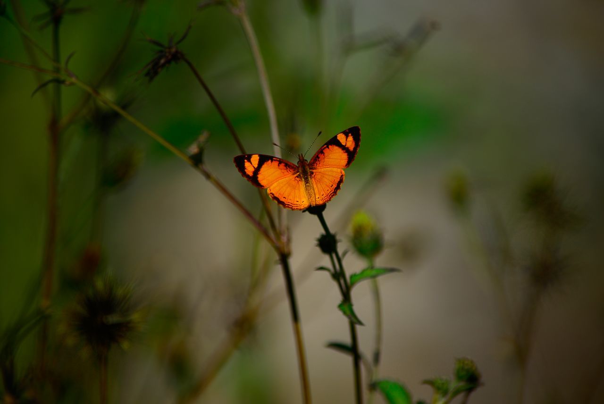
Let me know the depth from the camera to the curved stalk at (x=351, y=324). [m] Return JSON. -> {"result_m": 0.176}
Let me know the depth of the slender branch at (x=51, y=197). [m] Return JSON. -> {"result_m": 0.218}
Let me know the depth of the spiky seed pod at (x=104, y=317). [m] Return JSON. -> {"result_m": 0.208}
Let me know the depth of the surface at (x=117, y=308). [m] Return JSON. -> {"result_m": 0.212}
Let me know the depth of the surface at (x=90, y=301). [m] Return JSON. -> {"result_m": 0.208}
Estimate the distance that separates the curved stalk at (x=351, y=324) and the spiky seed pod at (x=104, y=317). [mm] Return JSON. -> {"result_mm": 92}
